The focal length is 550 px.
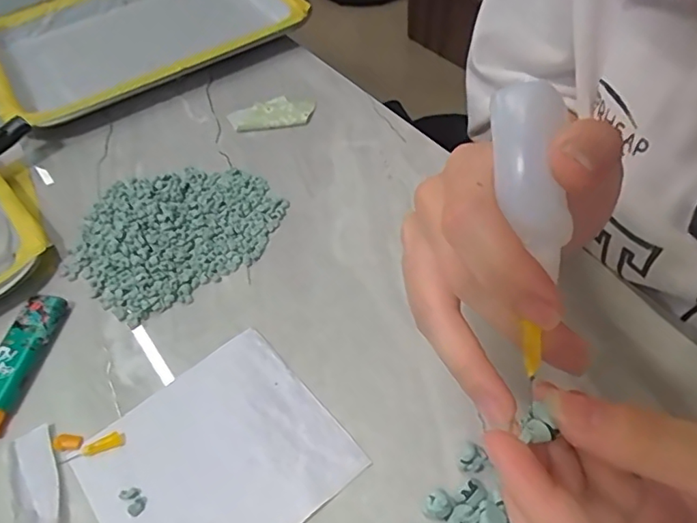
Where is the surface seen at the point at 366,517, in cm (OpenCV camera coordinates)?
(0.8, 11.1, 23.6)

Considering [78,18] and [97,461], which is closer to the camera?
[97,461]

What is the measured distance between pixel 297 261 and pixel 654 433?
0.695 ft

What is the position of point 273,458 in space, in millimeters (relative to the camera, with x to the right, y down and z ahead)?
(-35, 92, 252)

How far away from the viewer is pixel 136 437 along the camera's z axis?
0.261 meters

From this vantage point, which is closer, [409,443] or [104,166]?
[409,443]

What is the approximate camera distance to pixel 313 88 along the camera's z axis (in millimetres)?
438

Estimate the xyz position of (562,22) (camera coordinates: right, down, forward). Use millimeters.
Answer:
(130, -145, 342)

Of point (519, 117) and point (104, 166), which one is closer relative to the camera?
point (519, 117)

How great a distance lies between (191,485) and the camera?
0.245 meters

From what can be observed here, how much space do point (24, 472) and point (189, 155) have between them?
22.9cm

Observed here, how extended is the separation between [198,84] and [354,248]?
21.9 cm

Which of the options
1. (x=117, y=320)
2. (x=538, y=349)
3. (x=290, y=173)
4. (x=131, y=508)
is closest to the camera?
(x=538, y=349)

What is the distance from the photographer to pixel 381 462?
25.1 centimetres

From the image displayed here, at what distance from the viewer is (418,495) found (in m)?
0.241

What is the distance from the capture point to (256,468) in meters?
0.250

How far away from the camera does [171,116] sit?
1.404 ft

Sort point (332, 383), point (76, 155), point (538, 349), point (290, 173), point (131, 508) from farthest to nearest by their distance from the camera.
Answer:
point (76, 155)
point (290, 173)
point (332, 383)
point (131, 508)
point (538, 349)

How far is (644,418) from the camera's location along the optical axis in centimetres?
16.0

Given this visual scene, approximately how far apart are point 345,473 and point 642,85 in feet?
0.727

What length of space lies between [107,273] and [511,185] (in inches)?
9.57

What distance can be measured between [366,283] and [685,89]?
17.4 centimetres

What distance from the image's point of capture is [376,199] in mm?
359
